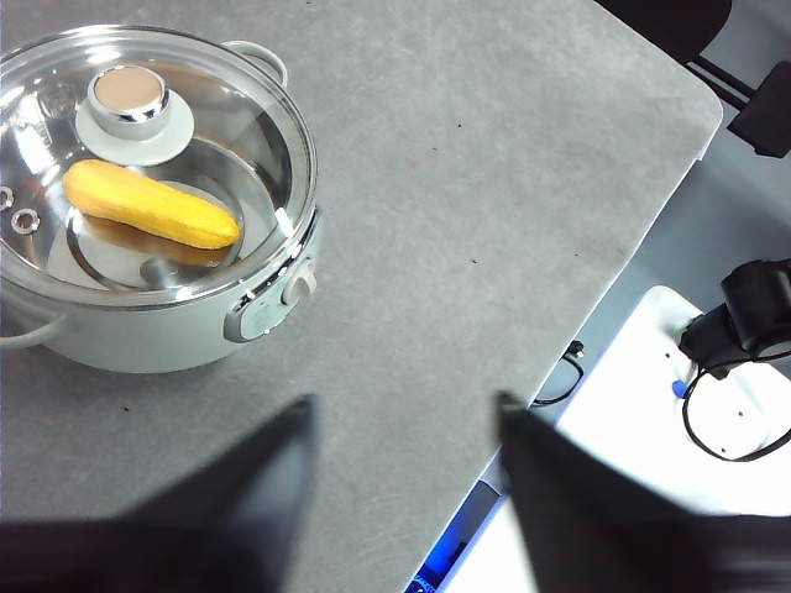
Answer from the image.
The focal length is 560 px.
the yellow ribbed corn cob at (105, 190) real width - 3.9cm
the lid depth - 48.9cm
